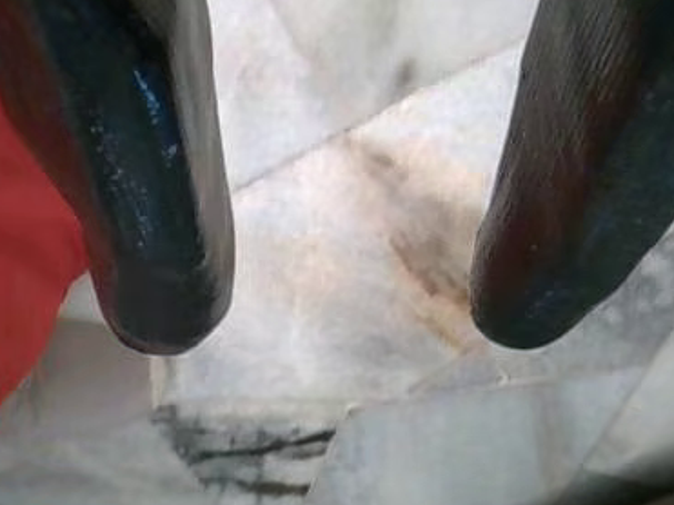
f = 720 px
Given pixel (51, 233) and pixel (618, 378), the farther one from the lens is pixel (618, 378).
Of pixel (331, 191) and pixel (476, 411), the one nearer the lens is pixel (331, 191).
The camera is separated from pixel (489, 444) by seventy-nine centimetres.
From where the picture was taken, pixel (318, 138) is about sixty-three centimetres away.
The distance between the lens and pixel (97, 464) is seventy-four centimetres.
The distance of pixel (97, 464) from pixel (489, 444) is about forty-three centimetres.
